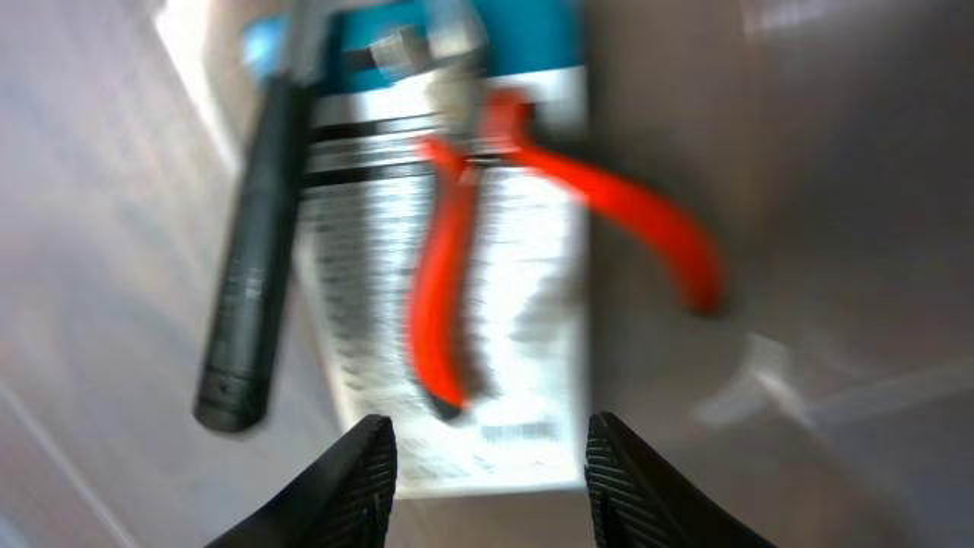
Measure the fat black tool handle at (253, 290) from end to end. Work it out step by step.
True size ~ 8.7 cm
Opposite edges: (225, 431), (294, 85)
Apparent size = sqrt((294 - 225)**2 + (431 - 85)**2) = 353 px
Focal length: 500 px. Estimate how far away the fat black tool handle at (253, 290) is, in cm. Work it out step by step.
Depth = focal length * true size / apparent size = 500 * 8.7 / 353 = 12.3 cm
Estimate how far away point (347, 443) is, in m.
0.078
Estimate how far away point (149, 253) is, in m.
0.168
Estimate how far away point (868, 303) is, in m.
0.166
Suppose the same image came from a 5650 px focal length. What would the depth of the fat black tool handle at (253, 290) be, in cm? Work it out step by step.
Depth = focal length * true size / apparent size = 5650 * 8.7 / 353 = 139.2 cm
